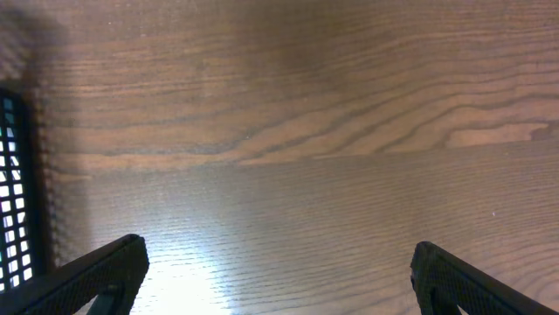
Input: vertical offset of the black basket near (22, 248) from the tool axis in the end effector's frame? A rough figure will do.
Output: Down 10 cm.
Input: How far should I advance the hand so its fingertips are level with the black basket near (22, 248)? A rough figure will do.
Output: 11 cm.
